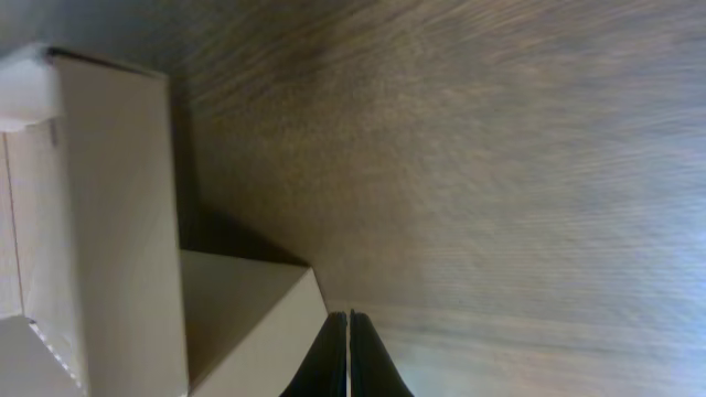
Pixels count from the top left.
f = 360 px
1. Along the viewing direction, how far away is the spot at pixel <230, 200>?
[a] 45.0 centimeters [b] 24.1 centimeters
b
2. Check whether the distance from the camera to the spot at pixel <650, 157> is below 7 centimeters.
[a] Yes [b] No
b
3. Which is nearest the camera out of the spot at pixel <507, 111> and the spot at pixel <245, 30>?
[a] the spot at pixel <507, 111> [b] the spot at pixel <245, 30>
a
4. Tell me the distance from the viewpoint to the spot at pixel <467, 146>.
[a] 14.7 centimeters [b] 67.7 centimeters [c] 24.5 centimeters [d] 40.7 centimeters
a
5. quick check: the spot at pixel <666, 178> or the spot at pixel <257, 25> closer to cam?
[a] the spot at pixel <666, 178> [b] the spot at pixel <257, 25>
a
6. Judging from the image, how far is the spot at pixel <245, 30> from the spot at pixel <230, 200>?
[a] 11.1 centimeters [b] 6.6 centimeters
a
